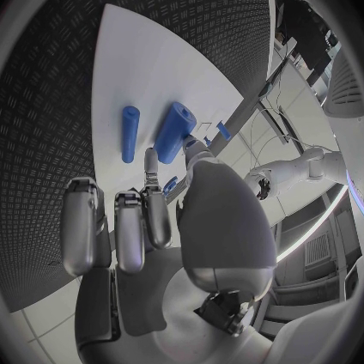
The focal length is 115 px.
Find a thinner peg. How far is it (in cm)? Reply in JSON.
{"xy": [130, 132], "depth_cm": 8.8}
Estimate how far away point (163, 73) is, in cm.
8.2
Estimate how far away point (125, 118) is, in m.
0.078
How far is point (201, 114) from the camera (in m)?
0.184
